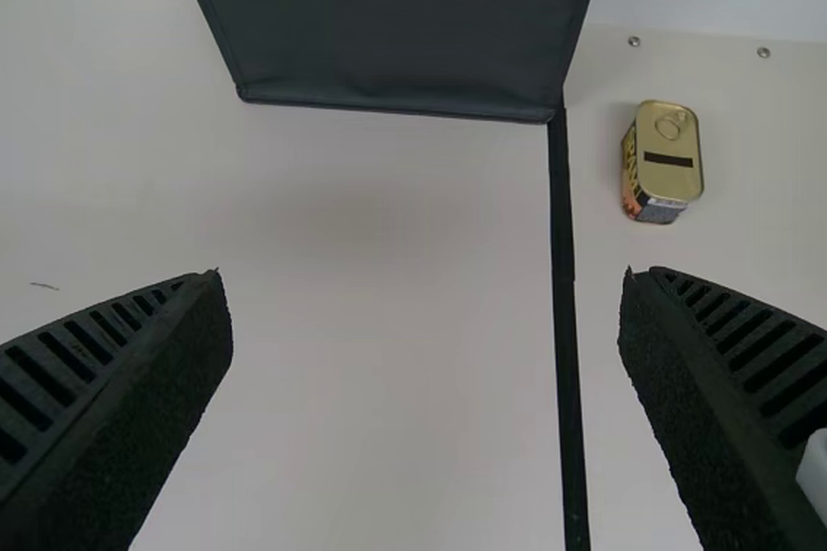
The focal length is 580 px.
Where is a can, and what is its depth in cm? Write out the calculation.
Position in the image: (661, 155)
Opposite edges: (662, 102), (662, 223)
Size in the image = 223 − 102 = 121 px
True size ≈ 10.8 cm
Distance from the camera = focal length × true size ÷ size in the image = 580 × 10.8 ÷ 121 = 51.8 cm
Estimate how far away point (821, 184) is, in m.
0.537
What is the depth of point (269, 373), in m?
0.424
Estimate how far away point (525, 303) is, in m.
0.463
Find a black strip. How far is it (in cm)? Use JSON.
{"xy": [560, 198], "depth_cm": 50.8}
